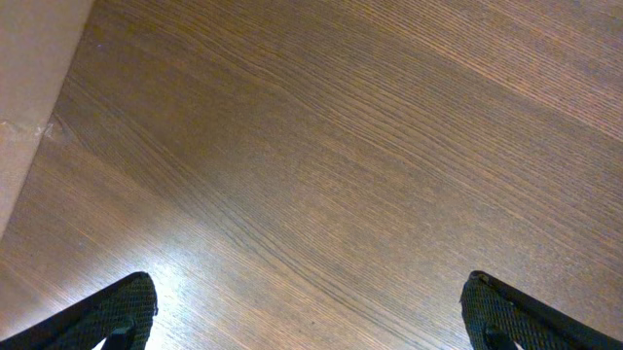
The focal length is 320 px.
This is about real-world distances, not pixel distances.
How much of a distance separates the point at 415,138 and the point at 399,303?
0.561 ft

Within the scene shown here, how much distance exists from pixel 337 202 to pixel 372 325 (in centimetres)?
13.5

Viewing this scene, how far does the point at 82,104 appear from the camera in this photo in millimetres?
397

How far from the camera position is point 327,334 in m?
0.343

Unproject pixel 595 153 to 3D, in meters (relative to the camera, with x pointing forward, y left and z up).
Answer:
(0.286, -0.258, 0.021)

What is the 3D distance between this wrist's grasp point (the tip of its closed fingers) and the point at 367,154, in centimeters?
24.5

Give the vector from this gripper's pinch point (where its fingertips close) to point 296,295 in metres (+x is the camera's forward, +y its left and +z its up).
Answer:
(0.253, 0.017, -0.098)

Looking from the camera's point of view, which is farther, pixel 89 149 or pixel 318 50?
pixel 89 149

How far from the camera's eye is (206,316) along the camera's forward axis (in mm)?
373

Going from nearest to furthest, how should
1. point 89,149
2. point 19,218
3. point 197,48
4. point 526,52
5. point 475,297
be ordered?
point 475,297 < point 526,52 < point 197,48 < point 89,149 < point 19,218

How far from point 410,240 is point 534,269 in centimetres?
11.8

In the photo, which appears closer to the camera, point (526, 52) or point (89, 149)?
point (526, 52)

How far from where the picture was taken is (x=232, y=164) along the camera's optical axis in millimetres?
358

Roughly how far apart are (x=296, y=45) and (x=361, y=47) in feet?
0.228

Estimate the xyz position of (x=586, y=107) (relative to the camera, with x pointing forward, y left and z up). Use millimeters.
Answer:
(286, -250, 63)

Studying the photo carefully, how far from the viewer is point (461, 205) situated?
31.0cm

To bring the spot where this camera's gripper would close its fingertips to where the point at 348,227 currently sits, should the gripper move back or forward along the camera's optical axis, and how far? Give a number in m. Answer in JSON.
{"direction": "forward", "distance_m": 0.239}

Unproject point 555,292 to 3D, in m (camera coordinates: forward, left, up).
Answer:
(0.296, -0.230, -0.110)

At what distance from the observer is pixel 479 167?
0.306 metres

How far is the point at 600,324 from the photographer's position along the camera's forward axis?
0.951ft

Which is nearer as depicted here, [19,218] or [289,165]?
[289,165]

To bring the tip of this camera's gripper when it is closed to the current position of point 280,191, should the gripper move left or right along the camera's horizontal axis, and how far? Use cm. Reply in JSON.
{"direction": "left", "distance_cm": 3.4}

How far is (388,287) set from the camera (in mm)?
328

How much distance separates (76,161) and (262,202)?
0.845 ft

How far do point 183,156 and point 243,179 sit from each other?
81 millimetres

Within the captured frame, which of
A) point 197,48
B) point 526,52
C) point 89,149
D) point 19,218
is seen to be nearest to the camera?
point 526,52

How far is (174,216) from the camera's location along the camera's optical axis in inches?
14.80
